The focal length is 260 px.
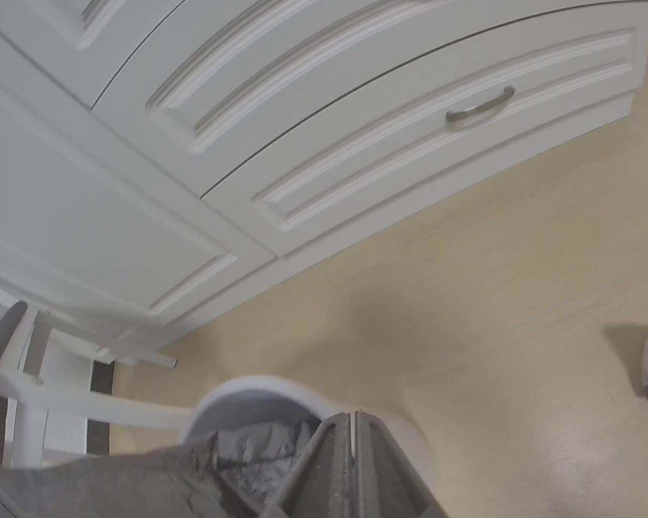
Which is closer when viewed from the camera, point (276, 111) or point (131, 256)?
point (276, 111)

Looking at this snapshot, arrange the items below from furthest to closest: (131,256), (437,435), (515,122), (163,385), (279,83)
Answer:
1. (163,385)
2. (131,256)
3. (515,122)
4. (437,435)
5. (279,83)

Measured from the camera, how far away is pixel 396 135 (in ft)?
1.085

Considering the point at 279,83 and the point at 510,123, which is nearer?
the point at 279,83

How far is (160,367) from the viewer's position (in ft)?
2.280

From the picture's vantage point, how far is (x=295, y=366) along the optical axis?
45.5 cm

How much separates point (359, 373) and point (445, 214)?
310 millimetres

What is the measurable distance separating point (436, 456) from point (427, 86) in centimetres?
47.7

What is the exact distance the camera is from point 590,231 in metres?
0.285

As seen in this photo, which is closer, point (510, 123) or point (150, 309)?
point (510, 123)

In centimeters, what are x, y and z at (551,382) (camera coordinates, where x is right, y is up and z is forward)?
(28.7, -15.3, 24.0)

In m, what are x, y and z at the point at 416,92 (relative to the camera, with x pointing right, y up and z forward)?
(0.109, 0.207, 0.284)

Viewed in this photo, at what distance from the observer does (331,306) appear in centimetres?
47.6

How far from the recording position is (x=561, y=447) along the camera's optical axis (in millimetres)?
194

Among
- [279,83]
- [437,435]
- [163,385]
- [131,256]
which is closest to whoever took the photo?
[279,83]

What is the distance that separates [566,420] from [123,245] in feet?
2.279

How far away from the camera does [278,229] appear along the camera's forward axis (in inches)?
17.14

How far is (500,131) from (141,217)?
0.558 meters

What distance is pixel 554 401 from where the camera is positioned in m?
0.227

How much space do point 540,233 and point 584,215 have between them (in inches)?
3.35

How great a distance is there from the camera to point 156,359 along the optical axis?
0.614m

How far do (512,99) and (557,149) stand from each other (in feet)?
0.598

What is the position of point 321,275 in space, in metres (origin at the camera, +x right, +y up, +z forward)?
(-0.005, -0.033, 0.521)
